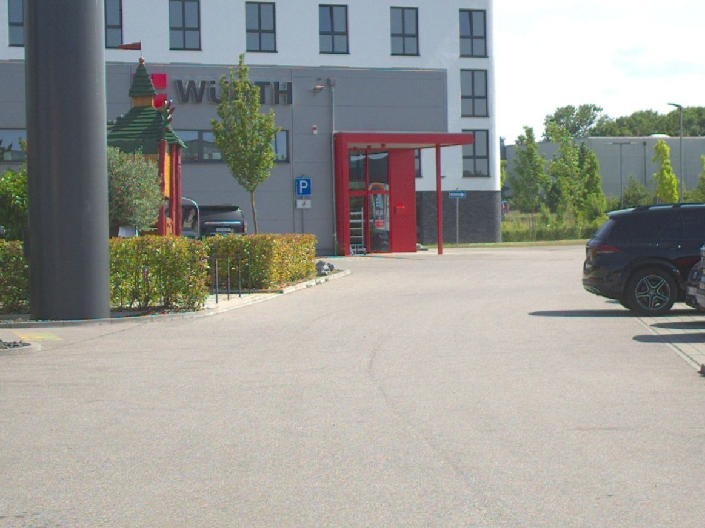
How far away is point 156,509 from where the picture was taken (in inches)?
455

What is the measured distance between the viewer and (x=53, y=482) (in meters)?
12.8

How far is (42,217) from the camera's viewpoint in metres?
34.4

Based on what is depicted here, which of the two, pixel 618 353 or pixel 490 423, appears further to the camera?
pixel 618 353

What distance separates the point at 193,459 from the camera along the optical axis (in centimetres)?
1406

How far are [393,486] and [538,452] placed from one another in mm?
2171

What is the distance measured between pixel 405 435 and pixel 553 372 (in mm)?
6469

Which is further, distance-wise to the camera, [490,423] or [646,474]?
[490,423]

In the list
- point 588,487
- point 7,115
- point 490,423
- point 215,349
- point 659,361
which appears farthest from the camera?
point 7,115

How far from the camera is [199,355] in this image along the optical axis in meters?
24.4

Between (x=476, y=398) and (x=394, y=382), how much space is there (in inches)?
81.9

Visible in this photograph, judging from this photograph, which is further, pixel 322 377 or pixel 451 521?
pixel 322 377

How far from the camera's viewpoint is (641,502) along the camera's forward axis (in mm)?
11805

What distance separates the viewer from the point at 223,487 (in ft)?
41.4

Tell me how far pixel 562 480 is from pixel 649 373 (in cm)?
900

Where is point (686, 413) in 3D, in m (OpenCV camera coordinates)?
(2.78, 1.24, 17.31)

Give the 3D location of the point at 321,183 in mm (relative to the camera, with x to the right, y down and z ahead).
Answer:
(-1106, -2836, 73629)

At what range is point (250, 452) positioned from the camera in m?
14.5

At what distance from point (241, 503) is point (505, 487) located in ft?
5.68

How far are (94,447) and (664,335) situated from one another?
14588 mm

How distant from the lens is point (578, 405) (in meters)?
18.1

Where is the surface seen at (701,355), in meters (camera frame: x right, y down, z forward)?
(4.12, 1.07, 24.55)

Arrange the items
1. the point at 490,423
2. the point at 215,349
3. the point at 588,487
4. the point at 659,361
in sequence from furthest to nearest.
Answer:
the point at 215,349, the point at 659,361, the point at 490,423, the point at 588,487
